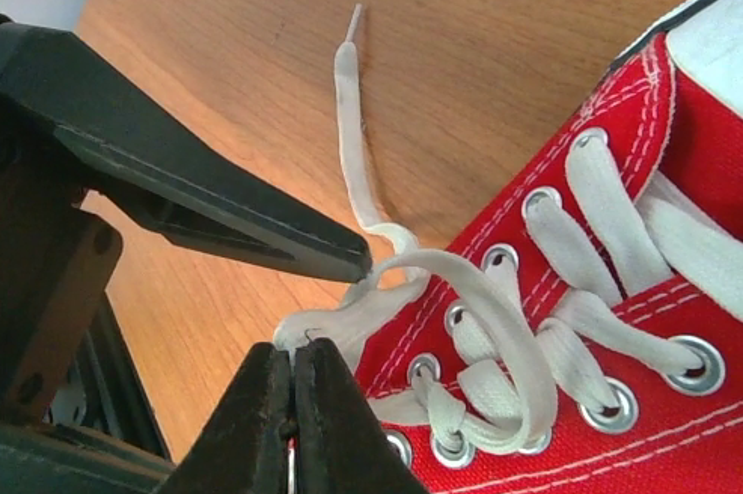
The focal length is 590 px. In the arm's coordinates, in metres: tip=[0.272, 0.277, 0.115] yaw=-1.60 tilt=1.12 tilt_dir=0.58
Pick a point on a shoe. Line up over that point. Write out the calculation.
Shoe: pixel (564, 365)
Where the gripper would land: (472, 377)
Error right in the picture ≈ 0.019 m
Error up in the picture ≈ 0.002 m
Picture right, in the arm's axes = (cos(yaw), sin(yaw)) = (cos(-1.60), sin(-1.60)) = (-0.029, -1.000)
Picture up, in the arm's axes = (-sin(yaw), cos(yaw)) = (1.000, -0.029)
Move = error right × picture right + error up × picture up = 0.019 × (-0.029, -1.000) + 0.002 × (1.000, -0.029) = (0.001, -0.019) m
Target = tip + move = (0.272, 0.277) + (0.001, -0.019) = (0.273, 0.258) m
Length of the move = √(0.001² + (-0.019)²) = 0.019 m
Already lined up (within 0.02 m)? 0.019 < 0.02, so yes
